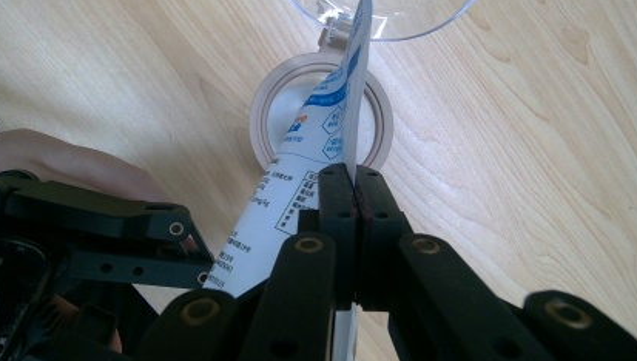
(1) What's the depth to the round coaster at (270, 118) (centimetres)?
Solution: Roughly 17.8 cm
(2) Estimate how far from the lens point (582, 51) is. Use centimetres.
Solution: Roughly 30.0 cm
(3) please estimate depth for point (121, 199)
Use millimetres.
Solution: Roughly 123 mm
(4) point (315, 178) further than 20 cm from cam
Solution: No
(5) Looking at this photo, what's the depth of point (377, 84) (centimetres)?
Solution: Roughly 18.3 cm
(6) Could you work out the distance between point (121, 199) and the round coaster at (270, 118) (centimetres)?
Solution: Roughly 8.3 cm
